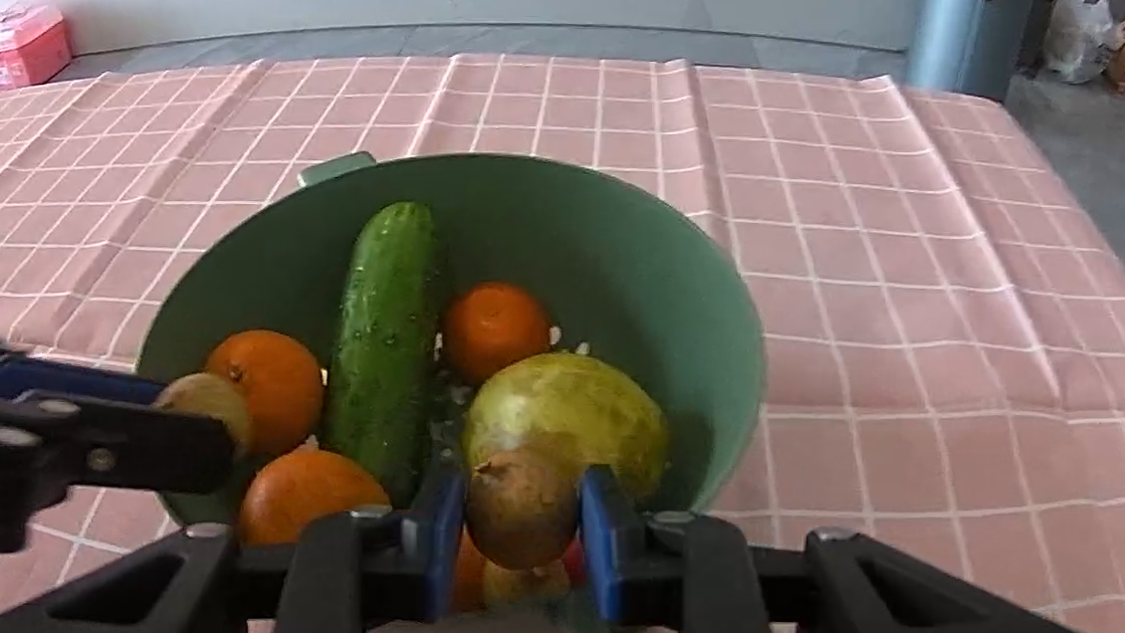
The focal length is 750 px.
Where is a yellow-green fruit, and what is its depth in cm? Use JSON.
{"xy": [571, 408], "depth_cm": 22.1}
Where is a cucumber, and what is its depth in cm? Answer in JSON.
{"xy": [377, 395], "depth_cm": 23.9}
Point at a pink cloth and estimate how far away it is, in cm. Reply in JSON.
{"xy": [981, 395], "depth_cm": 28.7}
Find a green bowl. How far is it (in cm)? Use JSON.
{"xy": [632, 283], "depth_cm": 28.1}
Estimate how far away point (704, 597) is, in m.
0.08
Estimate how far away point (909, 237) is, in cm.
37.8
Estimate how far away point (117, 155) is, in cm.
47.8
